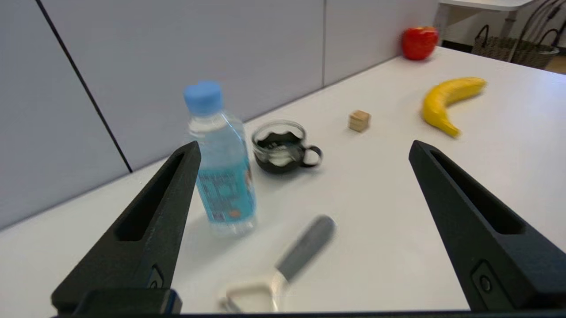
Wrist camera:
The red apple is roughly 8 cm across.
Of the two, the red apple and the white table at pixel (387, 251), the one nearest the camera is the white table.
